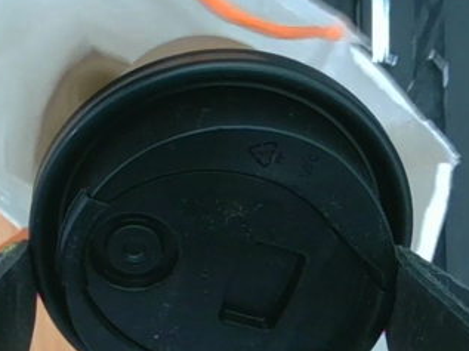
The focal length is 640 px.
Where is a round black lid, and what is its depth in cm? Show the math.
Position in the image: (221, 228)
Edges: (32, 196), (396, 257)
Size in the image = sqrt((396 - 32)**2 + (257 - 196)**2) = 369 px
True size ~ 7.8 cm
Distance from the camera = focal length * true size / size in the image = 640 * 7.8 / 369 = 13.5 cm
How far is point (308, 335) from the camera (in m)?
0.14
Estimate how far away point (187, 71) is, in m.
0.13
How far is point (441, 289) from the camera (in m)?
0.11
